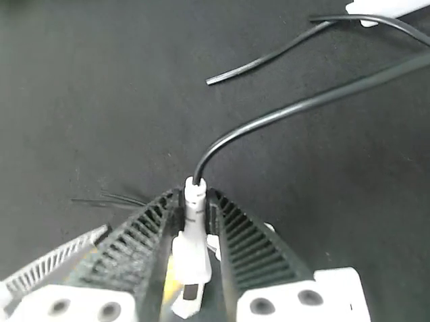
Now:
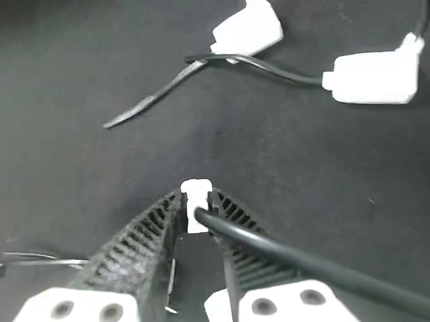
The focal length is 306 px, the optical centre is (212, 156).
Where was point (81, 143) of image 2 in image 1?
[181, 97]
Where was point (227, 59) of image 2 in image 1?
[361, 21]
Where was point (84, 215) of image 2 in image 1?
[178, 169]
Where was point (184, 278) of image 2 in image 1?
hidden
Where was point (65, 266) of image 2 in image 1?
hidden
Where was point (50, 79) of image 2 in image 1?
[154, 28]
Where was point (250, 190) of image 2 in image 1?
[369, 168]
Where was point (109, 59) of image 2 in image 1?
[219, 12]
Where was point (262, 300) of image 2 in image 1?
on the gripper
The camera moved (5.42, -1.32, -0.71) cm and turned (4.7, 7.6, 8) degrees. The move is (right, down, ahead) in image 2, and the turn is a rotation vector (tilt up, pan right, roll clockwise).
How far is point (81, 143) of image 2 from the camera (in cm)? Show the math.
Same point in image 1: (181, 97)
Lens distortion: small
Without the rotation = (181, 97) rotated by (-4.7, -7.6, -8) degrees = (134, 129)
Parallax in x = 134 − 81 = 53 px
Pixels from centre = 134 − 212 = -78 px
Depth = (focal length × move right − pixels from centre × move ahead) / parallax = (306 × 5.42 − (-78) × (-0.71)) / 53 = (1658.52 − 55.38) / 53 = 1603.14 / 53 = 30.2 cm
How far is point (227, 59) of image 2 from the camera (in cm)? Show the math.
Same point in image 1: (361, 21)
Lens distortion: small
Without the rotation = (361, 21) rotated by (-4.7, -7.6, -8) degrees = (293, 41)
Parallax in x = 293 − 227 = 66 px
Pixels from centre = 293 − 212 = 81 px
Depth = (focal length × move right − pixels from centre × move ahead) / parallax = (306 × 5.42 − 81 × (-0.71)) / 66 = (1658.52 − (-57.51)) / 66 = 1716.03 / 66 = 26.0 cm
